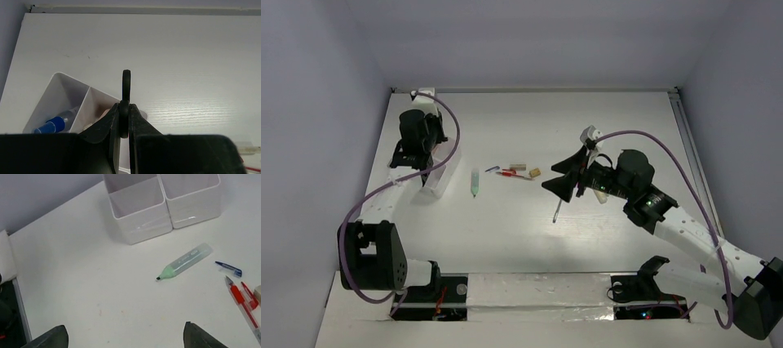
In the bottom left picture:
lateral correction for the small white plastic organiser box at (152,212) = Right
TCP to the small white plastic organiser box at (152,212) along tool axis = 13.4 in
